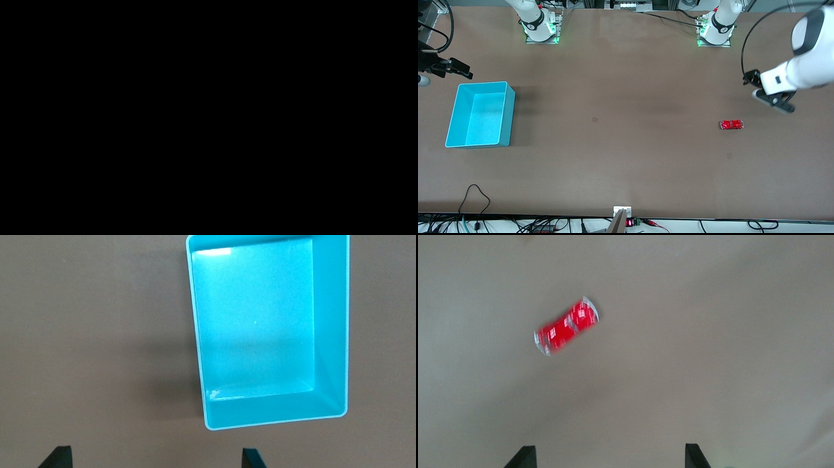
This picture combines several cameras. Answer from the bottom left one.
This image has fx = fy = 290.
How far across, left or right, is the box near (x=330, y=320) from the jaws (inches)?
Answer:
10.8 inches right, more or less.
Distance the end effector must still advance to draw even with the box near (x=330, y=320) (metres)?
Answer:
About 0.335 metres along the axis.
